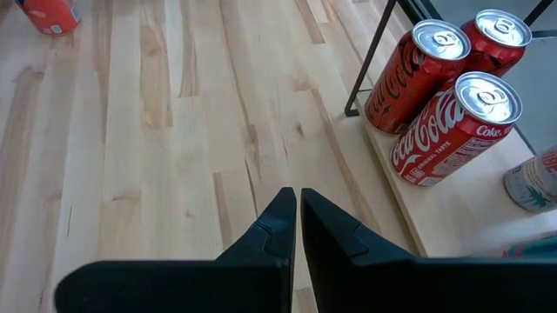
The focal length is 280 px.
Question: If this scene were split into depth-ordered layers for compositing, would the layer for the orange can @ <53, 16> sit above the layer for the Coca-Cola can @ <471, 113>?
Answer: No.

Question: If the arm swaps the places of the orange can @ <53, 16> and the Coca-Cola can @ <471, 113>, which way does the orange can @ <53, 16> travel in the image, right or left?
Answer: Right.

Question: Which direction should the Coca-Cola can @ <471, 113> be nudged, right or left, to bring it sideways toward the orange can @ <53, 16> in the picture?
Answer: Left.

